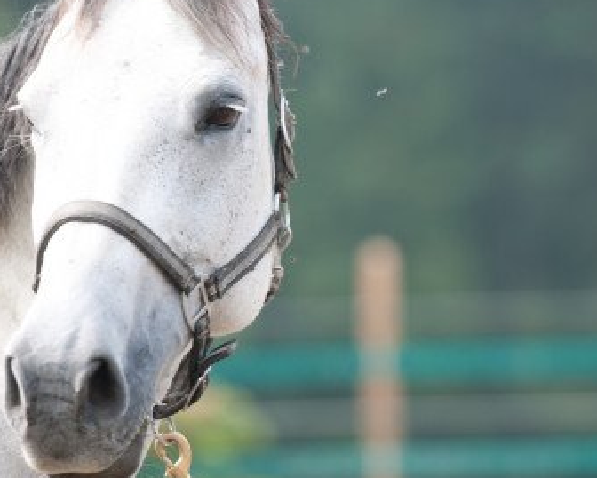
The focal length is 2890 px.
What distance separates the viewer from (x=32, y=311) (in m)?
4.01

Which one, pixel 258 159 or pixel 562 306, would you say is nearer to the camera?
pixel 258 159

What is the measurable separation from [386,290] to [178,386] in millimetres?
13640

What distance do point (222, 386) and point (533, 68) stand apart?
23830 mm

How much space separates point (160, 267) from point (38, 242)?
0.18 meters

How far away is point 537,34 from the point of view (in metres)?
44.4

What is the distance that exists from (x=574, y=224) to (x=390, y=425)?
23.5 m

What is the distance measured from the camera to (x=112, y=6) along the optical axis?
4.51m

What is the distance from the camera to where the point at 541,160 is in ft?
139

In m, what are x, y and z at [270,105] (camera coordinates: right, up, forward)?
(-0.05, 0.23, 5.06)

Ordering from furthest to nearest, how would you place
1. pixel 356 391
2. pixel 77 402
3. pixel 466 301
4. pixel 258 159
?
pixel 466 301
pixel 356 391
pixel 258 159
pixel 77 402

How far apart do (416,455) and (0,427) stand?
2503 cm

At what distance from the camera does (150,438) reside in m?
4.35

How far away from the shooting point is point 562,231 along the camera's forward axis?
1646 inches

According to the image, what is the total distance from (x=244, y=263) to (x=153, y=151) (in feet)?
1.19

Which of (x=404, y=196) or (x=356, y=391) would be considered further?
(x=404, y=196)

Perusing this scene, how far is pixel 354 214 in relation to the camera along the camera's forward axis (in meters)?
39.8

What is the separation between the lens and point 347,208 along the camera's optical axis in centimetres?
3981

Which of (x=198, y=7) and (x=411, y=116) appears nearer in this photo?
(x=198, y=7)

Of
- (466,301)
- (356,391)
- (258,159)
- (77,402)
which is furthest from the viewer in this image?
(466,301)

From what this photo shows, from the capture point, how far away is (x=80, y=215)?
4137mm

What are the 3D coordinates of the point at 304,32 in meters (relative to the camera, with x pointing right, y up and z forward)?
(0.09, 2.96, 41.41)

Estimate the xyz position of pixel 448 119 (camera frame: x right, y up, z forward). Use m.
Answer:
(2.22, 1.76, 42.61)
